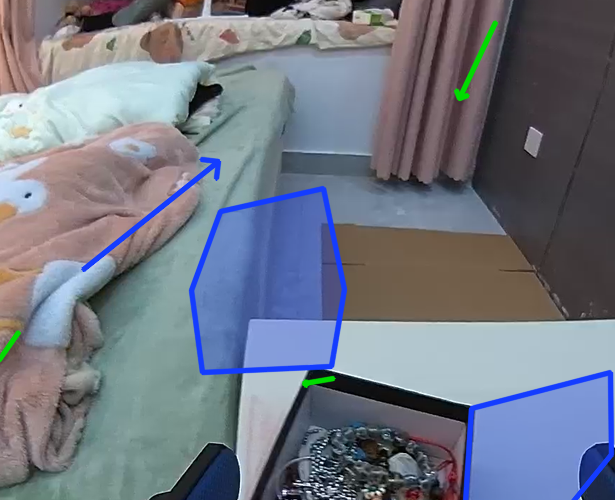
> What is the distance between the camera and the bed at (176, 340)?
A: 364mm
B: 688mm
A: 364mm
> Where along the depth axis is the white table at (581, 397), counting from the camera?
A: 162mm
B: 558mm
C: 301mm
C: 301mm
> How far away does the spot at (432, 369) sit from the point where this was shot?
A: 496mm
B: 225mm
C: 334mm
C: 334mm
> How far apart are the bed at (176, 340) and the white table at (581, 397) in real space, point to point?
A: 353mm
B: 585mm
A: 353mm
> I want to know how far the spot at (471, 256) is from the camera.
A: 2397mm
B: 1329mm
B: 1329mm
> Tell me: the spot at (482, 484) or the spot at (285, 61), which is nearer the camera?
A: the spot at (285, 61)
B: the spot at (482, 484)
B: the spot at (482, 484)
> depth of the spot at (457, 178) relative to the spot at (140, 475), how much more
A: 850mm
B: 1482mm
B: 1482mm
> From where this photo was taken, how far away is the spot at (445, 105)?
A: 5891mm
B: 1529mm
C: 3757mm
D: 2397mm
B: 1529mm
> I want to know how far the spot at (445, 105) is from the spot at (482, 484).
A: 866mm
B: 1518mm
B: 1518mm
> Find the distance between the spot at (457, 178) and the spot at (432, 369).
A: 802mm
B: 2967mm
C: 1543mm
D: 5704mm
C: 1543mm
